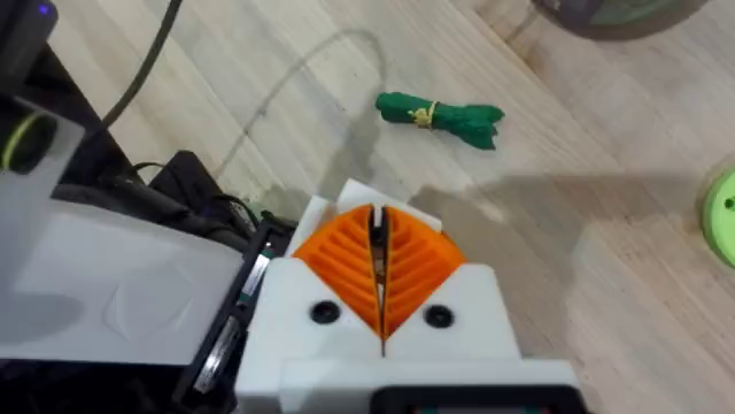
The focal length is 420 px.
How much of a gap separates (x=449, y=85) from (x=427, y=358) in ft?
0.955

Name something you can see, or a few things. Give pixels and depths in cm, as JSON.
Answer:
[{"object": "vegetable", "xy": [442, 115], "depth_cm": 33.7}, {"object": "pale wood-grain worktop", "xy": [574, 265], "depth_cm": 33.1}]

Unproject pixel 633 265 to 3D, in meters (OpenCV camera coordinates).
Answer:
(0.198, 0.049, 0.318)

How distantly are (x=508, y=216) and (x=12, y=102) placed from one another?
1.026 feet

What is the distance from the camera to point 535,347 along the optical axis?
13.45 inches

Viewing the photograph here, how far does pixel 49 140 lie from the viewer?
5.62 inches

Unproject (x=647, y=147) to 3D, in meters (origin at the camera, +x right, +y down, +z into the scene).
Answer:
(0.204, -0.040, 0.313)

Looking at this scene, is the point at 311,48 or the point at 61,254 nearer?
the point at 61,254

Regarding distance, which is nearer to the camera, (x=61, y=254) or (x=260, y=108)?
(x=61, y=254)

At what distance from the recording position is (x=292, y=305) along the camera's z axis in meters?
0.121

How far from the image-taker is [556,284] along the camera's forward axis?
1.101ft

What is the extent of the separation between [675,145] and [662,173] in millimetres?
22

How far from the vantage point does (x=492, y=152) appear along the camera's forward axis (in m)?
0.347

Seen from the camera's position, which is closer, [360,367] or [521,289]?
[360,367]

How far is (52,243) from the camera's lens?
15.3cm

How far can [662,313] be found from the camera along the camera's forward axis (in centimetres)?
31.3

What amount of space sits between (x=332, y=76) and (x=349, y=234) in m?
0.264

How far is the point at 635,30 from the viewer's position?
31.3 centimetres
